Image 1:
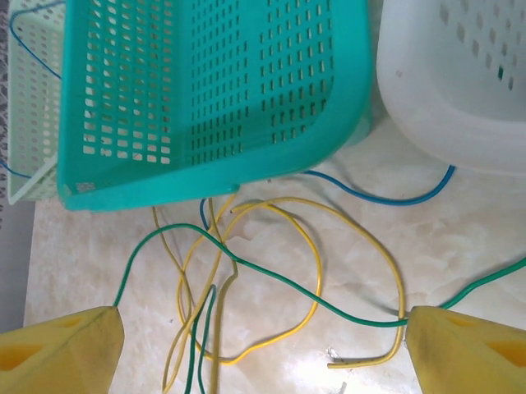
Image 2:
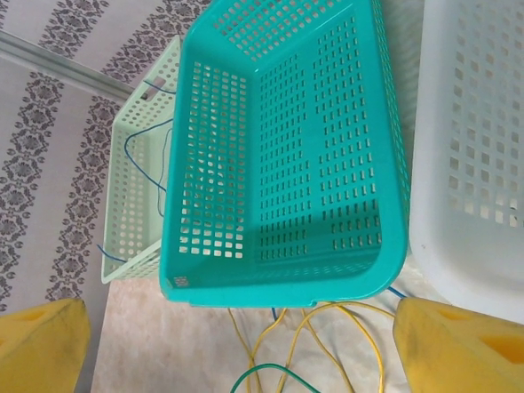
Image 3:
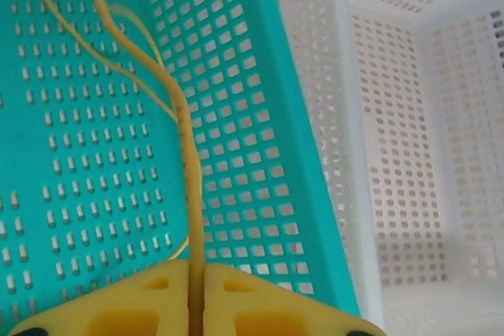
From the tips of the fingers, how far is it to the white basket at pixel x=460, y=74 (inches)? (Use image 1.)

4.2 inches.

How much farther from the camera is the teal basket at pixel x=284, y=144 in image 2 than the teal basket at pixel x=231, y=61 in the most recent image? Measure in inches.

6.0 inches.

